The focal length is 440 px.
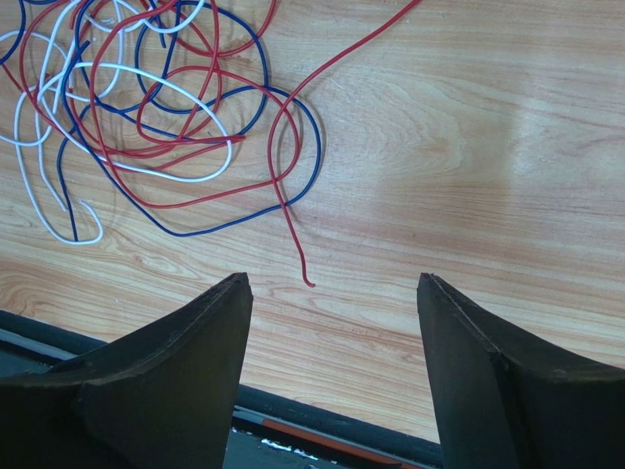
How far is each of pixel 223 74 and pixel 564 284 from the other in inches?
7.46

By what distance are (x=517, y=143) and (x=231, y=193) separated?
0.14 meters

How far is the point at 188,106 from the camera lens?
233 millimetres

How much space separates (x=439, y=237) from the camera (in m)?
0.21

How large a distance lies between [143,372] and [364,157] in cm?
16.0

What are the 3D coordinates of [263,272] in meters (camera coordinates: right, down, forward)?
(-0.027, 0.022, 0.252)

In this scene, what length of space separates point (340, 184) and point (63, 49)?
172mm

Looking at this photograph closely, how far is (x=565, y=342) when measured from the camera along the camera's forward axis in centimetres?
20.6

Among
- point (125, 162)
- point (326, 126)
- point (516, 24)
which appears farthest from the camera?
point (125, 162)

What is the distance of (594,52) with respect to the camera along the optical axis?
16.4 centimetres

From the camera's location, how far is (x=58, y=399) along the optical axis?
0.05 m

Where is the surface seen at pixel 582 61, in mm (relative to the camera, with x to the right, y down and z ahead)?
(108, -69, 167)

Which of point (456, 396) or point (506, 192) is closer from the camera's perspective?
point (456, 396)

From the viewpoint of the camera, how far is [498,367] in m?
0.07

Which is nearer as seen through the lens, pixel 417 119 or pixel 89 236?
pixel 417 119

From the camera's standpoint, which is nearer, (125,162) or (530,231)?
(530,231)

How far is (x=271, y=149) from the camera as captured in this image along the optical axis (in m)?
0.23

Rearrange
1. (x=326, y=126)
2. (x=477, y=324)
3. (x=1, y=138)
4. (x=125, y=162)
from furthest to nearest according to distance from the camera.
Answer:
1. (x=1, y=138)
2. (x=125, y=162)
3. (x=326, y=126)
4. (x=477, y=324)

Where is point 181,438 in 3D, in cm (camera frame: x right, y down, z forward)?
(-2.5, 3.9, 8.5)

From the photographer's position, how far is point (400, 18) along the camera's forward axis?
184 millimetres

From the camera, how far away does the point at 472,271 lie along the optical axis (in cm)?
21.0

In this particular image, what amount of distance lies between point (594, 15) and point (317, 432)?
272 mm

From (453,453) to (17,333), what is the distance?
37.0cm
